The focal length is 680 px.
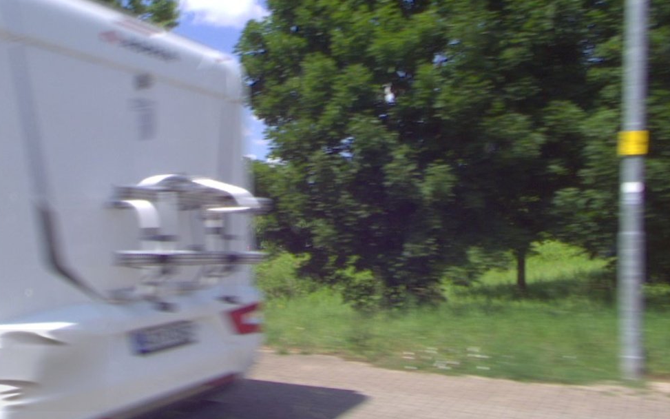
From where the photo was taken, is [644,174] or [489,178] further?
[489,178]

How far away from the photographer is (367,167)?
12.0m

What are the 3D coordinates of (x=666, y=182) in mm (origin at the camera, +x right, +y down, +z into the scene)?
(4961, -356, 11163)

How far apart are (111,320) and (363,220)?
9.26 meters

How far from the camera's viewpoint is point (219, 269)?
3.87 meters

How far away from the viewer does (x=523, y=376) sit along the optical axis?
6510 mm

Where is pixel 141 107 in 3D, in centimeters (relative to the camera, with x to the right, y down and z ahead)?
(-111, -56, 378)

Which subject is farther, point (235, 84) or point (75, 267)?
point (235, 84)

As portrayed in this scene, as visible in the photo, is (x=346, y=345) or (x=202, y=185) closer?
(x=202, y=185)

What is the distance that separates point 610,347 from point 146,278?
519 centimetres

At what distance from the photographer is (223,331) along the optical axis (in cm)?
421

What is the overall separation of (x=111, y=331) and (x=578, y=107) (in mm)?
11391

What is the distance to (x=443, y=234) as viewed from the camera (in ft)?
40.9

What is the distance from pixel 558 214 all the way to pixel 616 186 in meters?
1.00

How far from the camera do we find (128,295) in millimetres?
3459

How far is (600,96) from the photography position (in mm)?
13195

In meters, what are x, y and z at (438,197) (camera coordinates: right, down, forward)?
(1.73, -0.18, 12.04)

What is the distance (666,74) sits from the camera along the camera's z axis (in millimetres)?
11335

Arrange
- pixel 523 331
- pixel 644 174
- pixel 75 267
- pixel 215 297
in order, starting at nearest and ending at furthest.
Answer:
pixel 75 267 < pixel 215 297 < pixel 523 331 < pixel 644 174

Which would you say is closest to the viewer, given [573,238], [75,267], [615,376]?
[75,267]

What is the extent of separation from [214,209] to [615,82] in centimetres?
1133

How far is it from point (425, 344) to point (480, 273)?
4.64 m

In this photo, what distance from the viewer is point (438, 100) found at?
1137cm
